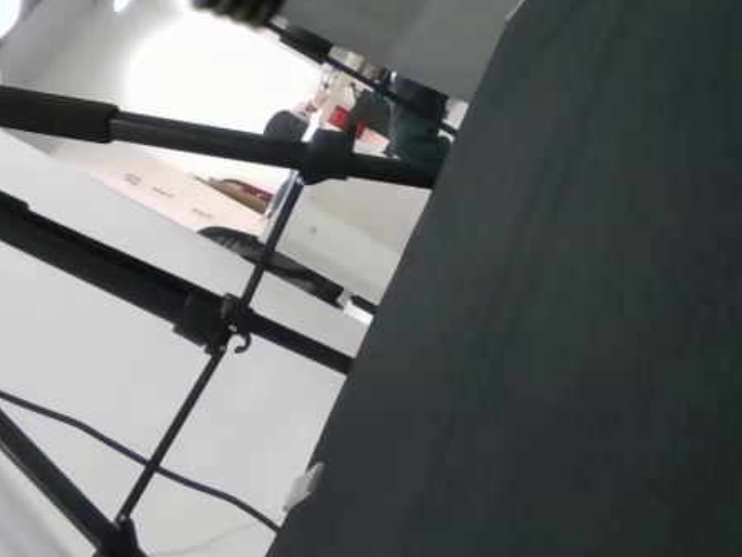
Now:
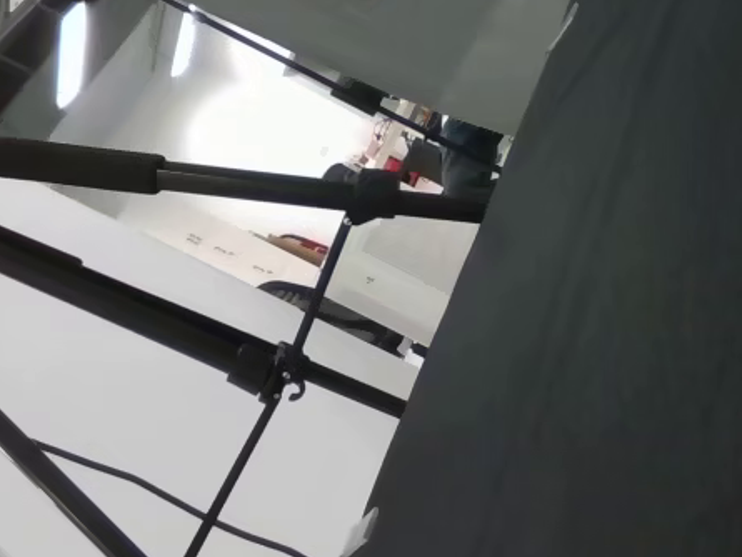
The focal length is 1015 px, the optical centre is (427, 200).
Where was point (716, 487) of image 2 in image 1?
[651, 468]
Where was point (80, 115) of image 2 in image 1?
[18, 46]
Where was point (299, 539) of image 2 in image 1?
[231, 483]
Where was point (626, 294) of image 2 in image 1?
[575, 278]
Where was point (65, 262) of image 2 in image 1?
[12, 205]
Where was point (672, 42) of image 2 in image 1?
[629, 34]
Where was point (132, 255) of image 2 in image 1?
[71, 195]
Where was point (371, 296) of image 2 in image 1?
[312, 246]
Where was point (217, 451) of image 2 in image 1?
[153, 394]
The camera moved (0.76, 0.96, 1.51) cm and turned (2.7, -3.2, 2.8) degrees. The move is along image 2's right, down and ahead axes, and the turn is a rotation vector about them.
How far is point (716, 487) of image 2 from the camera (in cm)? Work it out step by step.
In image 1: (651, 468)
Lens distortion: small
With the camera's turn undone = (651, 468) rotated by (-2.7, 3.2, -2.8) degrees = (729, 511)
Shift in y = 511 - 487 = 24 px
Pixels from centre = 511 - 200 = 311 px
Depth = (focal length * move down - pixels from centre * move ahead) / shift = (1015 * 0.96 - 311 * 1.51) / 24 = (974.4 - 469.61) / 24 = 504.79 / 24 = 21.0 cm
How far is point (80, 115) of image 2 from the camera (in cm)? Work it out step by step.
In image 1: (18, 46)
Lens distortion: small
With the camera's turn undone = (18, 46) rotated by (-2.7, 3.2, -2.8) degrees = (79, 115)
Shift in x = 79 - 80 = -1 px, too small to triangulate
Estimated depth ~ 702.5 cm
